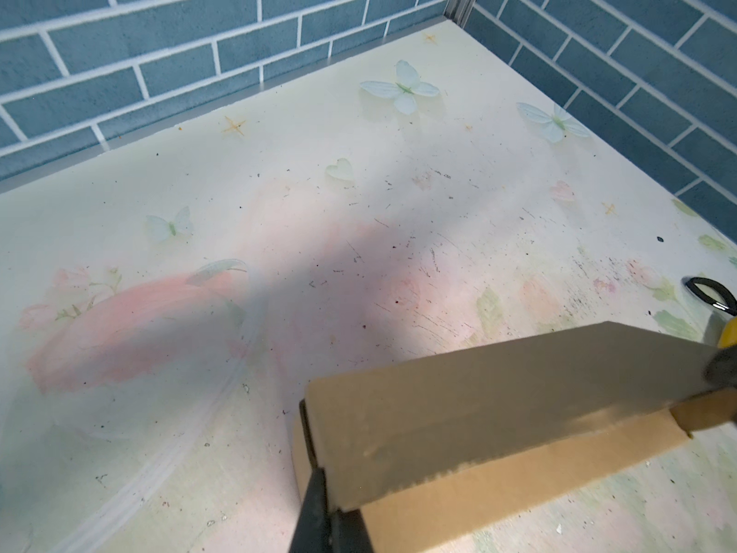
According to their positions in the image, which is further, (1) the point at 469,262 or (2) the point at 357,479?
(1) the point at 469,262

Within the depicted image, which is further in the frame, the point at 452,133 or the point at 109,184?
the point at 452,133

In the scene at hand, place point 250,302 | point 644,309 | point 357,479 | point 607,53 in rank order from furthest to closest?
point 607,53 → point 644,309 → point 250,302 → point 357,479

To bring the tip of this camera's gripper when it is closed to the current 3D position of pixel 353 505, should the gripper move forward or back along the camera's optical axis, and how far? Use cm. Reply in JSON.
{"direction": "back", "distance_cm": 1.7}

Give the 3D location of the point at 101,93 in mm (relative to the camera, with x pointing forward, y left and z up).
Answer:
(304, 280, 179)

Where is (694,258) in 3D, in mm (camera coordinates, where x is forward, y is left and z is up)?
(467, -414, 18)

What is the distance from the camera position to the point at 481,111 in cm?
50.3

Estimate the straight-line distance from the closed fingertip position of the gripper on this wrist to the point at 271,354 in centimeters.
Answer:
18.5

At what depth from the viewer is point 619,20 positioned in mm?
538

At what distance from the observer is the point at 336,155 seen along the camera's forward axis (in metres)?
0.390

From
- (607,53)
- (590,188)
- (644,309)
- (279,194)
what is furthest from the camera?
(607,53)

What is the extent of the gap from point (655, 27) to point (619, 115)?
0.102m

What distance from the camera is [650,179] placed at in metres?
0.525

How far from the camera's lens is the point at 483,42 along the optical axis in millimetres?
661

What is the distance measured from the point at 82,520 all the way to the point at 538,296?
444mm

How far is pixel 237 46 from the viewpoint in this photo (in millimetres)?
385

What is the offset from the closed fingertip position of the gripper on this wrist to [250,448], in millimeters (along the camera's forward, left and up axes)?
(133, 79, -67)

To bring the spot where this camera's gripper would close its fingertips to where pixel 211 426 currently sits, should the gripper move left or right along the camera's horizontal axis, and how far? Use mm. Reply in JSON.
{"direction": "left", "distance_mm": 110}

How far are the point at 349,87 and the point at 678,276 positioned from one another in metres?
0.477

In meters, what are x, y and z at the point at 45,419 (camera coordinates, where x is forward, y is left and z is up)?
(0.192, 0.240, -0.098)

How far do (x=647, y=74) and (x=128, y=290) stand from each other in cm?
73.7

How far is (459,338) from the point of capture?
31.7 cm

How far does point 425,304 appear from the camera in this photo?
0.324 metres

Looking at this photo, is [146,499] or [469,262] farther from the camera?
[469,262]

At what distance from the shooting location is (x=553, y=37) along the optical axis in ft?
1.944

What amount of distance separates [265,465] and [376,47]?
1.826 ft

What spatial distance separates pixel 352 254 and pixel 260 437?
7.25 inches
